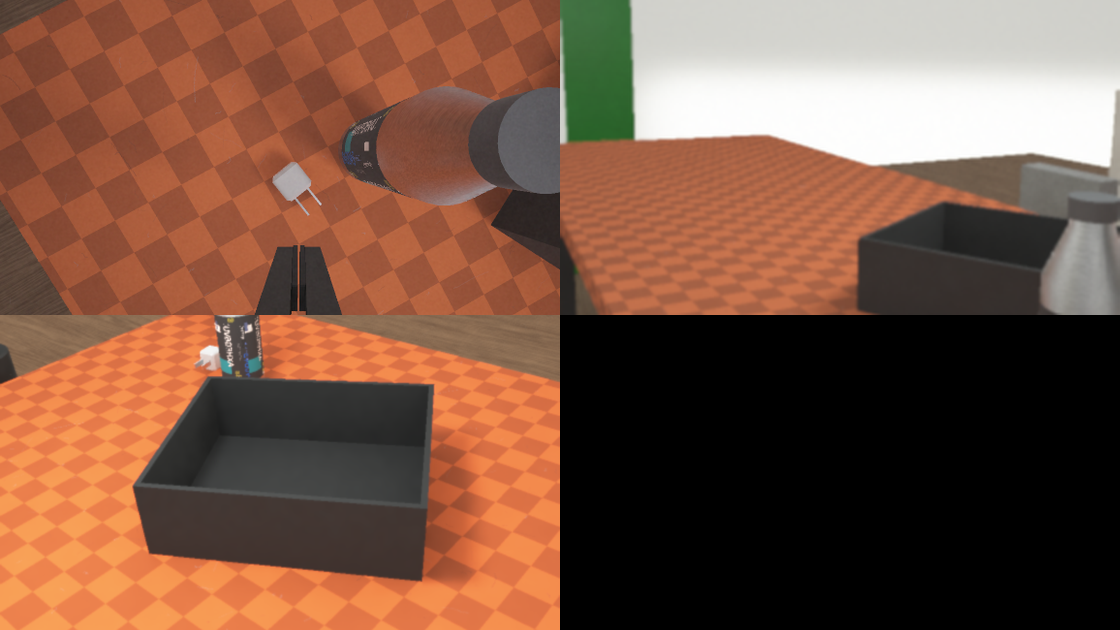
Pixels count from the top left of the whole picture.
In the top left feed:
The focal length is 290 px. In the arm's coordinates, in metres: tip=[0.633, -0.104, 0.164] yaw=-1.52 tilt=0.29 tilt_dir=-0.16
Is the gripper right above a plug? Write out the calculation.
Plug: at (293, 182)
Spot straight below the gripper: (290, 205)
Error right in the picture ≈ 0.001 m
Error up in the picture ≈ 0.023 m
Picture right, in the arm's axes = (cos(yaw), sin(yaw)) = (cos(-1.52), sin(-1.52)) = (0.051, -0.999)
Picture up, in the arm's axes = (-sin(yaw), cos(yaw)) = (0.999, 0.051)
Move = error right × picture right + error up × picture up = 0.001 × (0.051, -0.999) + 0.023 × (0.999, 0.051) = (0.023, 0.000) m
Goal = tip + move = (0.633, -0.104) + (0.023, 0.000) = (0.656, -0.104) m
Distance to move = √(0.023² + 0.000²) = 0.023 m
Lined up (within 0.02 m)? 0.023 ≥ 0.02, so no
